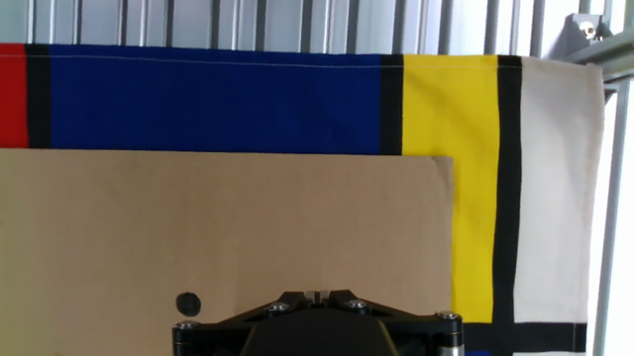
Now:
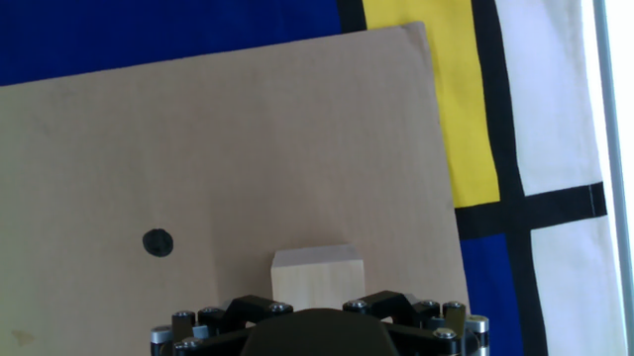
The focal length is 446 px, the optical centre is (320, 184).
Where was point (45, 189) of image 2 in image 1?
[102, 242]
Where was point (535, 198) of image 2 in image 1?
[523, 325]
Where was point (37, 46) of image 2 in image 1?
[116, 120]
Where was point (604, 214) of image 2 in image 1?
[583, 351]
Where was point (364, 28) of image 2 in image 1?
[399, 153]
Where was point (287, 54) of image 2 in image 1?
[328, 164]
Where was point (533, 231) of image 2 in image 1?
[515, 354]
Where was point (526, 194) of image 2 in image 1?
[516, 321]
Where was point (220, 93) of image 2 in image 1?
[264, 187]
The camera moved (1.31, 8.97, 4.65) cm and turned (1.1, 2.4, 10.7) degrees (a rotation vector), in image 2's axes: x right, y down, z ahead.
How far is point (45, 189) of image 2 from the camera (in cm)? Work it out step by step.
In image 1: (102, 242)
Lens distortion: small
Without the rotation = (102, 242) rotated by (-1.1, -2.4, -10.7) degrees = (94, 294)
Shift in y = 294 - 189 = 105 px
Pixels from centre = 294 - 184 = 110 px
Depth = (focal length * move down - pixels from centre * move ahead) / shift = (446 * 8.97 - 110 * 4.65) / 105 = (4000.62 - 511.5) / 105 = 3489.12 / 105 = 33.2 cm
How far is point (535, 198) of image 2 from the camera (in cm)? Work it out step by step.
In image 1: (523, 325)
Lens distortion: small
Without the rotation = (523, 325) rotated by (-1.1, -2.4, -10.7) degrees = (525, 294)
Shift in y = 294 - 198 = 96 px
Pixels from centre = 294 - 184 = 110 px
Depth = (focal length * move down - pixels from centre * move ahead) / shift = (446 * 8.97 - 110 * 4.65) / 96 = (4000.62 - 511.5) / 96 = 3489.12 / 96 = 36.3 cm
